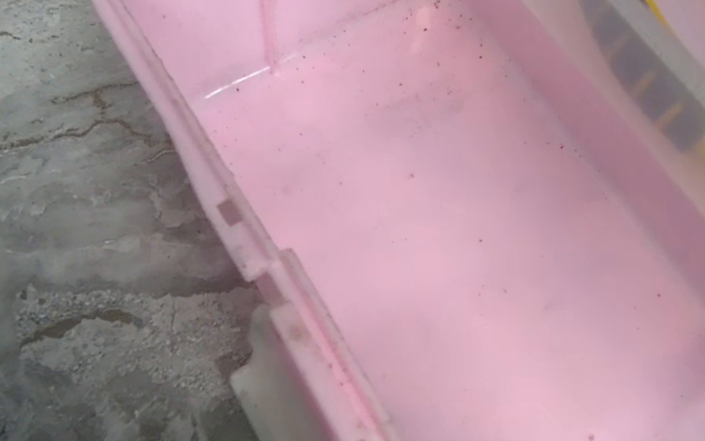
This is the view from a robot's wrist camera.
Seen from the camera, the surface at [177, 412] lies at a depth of 16.4 cm.
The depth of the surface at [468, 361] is 17.0 cm.
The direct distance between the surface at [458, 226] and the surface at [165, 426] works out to 11.6 cm.
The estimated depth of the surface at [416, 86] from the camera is 20.4 cm.
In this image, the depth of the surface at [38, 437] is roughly 15.8 cm.
